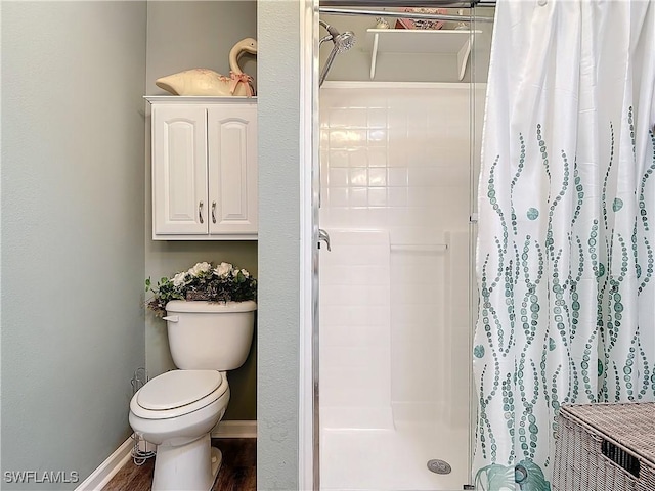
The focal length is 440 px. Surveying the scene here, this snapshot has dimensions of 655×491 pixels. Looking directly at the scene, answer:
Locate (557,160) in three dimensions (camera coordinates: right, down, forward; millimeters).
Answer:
(616, -229, 1182)

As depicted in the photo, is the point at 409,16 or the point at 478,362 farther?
the point at 409,16

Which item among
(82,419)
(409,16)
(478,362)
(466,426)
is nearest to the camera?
(478,362)

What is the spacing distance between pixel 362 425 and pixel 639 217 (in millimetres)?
1484

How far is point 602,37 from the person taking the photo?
3.95ft

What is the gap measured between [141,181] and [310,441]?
1.62 metres

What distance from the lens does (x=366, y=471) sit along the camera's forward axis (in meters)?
1.76

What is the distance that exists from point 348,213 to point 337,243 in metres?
0.17

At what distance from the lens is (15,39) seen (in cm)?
140

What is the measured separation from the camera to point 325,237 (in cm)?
161

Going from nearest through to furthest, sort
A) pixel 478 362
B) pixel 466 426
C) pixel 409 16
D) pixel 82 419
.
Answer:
pixel 478 362, pixel 409 16, pixel 82 419, pixel 466 426

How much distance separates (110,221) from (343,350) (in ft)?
4.05

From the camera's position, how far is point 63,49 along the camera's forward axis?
1.62 meters

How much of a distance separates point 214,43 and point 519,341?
2.10 m

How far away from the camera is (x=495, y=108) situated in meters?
1.19

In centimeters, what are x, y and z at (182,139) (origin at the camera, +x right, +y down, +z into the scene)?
(-71, -52, 216)

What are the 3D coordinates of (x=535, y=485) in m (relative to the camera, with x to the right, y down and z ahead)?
(0.58, 0.66, 1.22)

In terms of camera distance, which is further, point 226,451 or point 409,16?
point 226,451

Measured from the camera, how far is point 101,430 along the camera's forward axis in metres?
1.90

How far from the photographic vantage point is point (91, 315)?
5.98ft

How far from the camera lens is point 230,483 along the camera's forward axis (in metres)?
1.93

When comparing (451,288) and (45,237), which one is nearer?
(45,237)

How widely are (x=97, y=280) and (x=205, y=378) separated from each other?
618 millimetres
